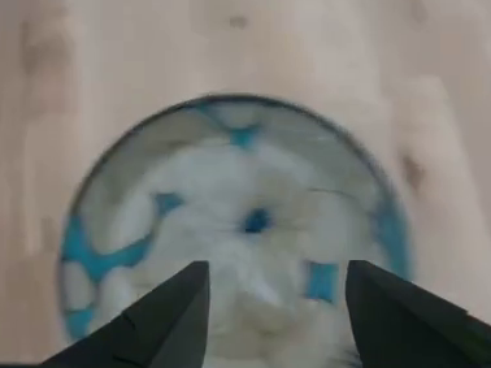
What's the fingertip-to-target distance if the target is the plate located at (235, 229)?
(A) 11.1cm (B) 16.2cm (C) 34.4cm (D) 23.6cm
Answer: B
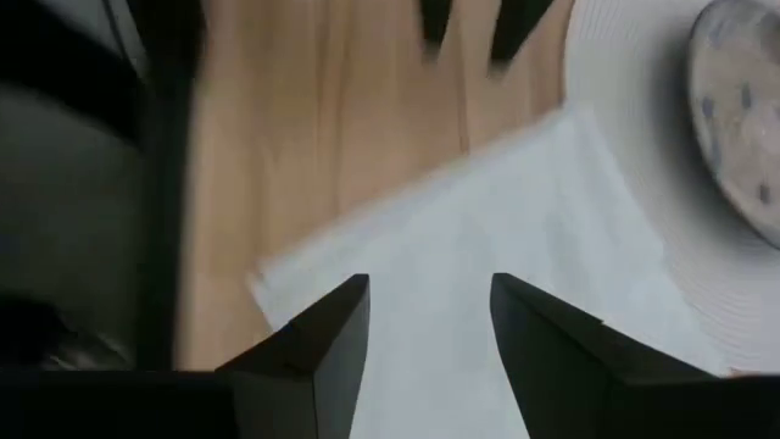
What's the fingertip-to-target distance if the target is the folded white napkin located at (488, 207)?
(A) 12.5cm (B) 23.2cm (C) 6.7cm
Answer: A
